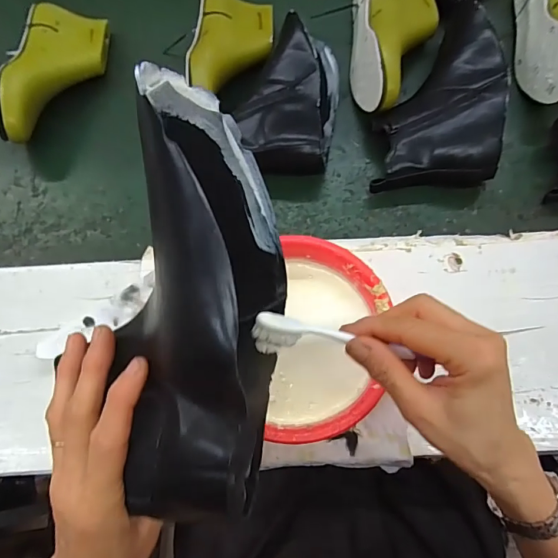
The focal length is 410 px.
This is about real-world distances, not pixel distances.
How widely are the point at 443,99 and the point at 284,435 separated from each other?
44.4 cm

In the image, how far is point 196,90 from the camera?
0.777 ft

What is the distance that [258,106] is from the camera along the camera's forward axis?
54.2 centimetres

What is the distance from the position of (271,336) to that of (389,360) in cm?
7.8

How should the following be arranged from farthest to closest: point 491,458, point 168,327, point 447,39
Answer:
point 447,39 → point 491,458 → point 168,327

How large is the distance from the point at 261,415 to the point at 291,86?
454 mm

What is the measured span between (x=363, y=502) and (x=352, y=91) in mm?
537

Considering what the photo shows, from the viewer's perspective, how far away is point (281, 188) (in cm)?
57.0

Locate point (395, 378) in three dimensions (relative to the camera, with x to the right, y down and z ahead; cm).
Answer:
(7.5, 6.5, 26.1)

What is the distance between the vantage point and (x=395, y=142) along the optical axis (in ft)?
1.728

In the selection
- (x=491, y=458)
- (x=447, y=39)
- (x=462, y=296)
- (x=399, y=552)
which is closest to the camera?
(x=491, y=458)

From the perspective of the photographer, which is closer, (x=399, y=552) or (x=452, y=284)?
(x=399, y=552)

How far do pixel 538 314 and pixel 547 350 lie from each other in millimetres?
40

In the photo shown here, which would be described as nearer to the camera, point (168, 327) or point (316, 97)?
point (168, 327)

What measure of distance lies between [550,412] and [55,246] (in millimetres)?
614

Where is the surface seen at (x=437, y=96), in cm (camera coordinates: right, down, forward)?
(19.7, -22.3, 53.7)

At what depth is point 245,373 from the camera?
0.264 meters

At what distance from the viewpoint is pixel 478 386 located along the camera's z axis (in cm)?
24.0

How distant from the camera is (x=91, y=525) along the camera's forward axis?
8.39 inches

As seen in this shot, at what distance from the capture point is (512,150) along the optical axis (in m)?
0.573

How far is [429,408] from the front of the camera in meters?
0.252

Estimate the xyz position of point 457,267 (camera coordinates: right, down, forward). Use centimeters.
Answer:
(20.3, -1.1, 47.2)

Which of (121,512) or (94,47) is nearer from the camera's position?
(121,512)
